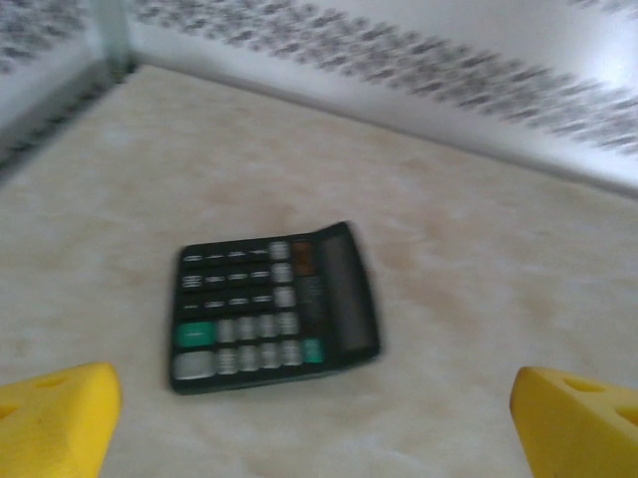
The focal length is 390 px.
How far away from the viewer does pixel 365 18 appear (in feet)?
1.435

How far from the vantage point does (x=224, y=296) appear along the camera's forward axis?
0.286m

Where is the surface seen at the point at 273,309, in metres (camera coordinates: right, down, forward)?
(-0.028, 0.047, 0.279)

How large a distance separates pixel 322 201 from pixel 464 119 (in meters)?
0.239

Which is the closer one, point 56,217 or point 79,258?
point 79,258

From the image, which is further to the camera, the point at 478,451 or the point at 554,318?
the point at 554,318

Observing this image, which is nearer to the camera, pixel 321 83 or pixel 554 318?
pixel 554 318

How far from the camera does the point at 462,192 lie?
0.438 m

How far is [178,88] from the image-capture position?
0.485 metres

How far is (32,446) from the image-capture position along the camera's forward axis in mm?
67

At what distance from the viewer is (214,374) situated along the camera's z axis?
25.2 cm

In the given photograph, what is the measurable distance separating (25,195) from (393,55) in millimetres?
409

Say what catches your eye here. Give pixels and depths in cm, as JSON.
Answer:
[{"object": "black desk calculator", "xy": [274, 309], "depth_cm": 27.9}]

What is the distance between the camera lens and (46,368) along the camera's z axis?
0.830 ft

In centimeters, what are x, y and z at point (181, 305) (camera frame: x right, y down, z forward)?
(-9.4, 4.5, 28.2)

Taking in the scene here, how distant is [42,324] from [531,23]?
52.5cm

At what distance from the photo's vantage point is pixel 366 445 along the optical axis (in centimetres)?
25.4

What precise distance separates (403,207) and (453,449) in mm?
229
